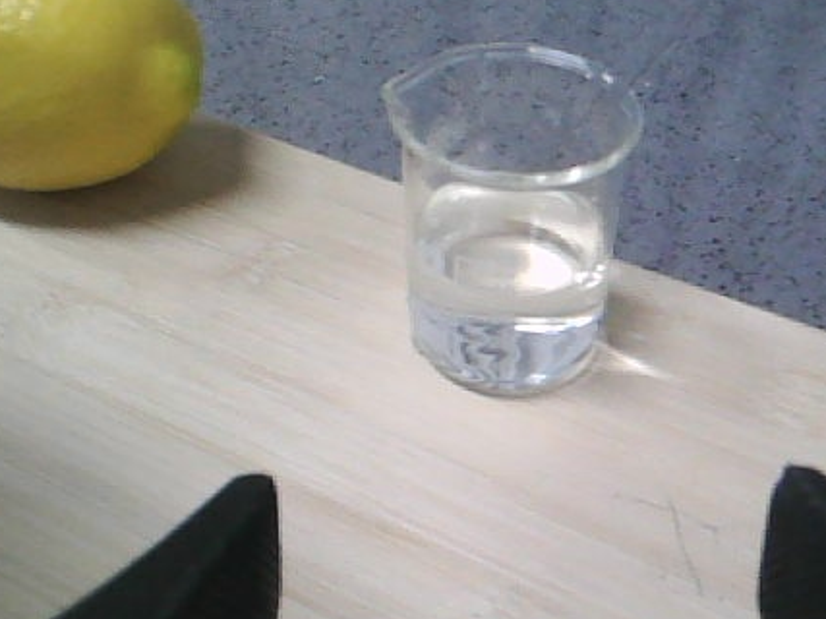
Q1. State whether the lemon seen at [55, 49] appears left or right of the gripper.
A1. left

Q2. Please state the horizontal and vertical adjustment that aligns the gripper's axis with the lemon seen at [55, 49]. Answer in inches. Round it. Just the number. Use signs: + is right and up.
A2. -4, 2

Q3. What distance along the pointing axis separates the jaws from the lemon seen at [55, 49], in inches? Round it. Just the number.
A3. 5

